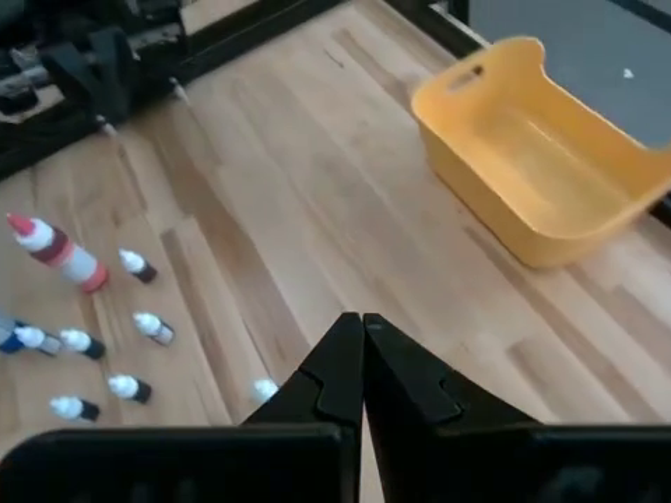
**Question:** Give me the range from the camera to point <80, 127>. Roughly is fine. Tell me briefly.
**Answer:** About 23 inches.

**Question:** Depth of point <659, 80> from the viewer? Roughly is fine. Tell me briefly.
**Answer:** About 62 inches from the camera.

**Question:** How far is point <197, 259> from where the picture was taken? Roughly is fine. Tell me briefly.
**Answer:** Roughly 18 inches.

**Question:** Tell me the distance between the camera and point <579, 362>. Roughly is fine. Tell me briefly.
**Answer:** Somewhere near 14 inches.

**Question:** depth from camera for point <25, 351>
Roughly is fine. Tell me briefly.
**Answer:** Its depth is about 18 inches.

**Question:** Let me know the depth of point <400, 146>. Roughly is fine. Tell me briefly.
**Answer:** 20 inches or so.

**Question:** distance point <274, 147> and point <197, 259>
Roughly is fine. Tell me briefly.
**Answer:** 6 inches or so.

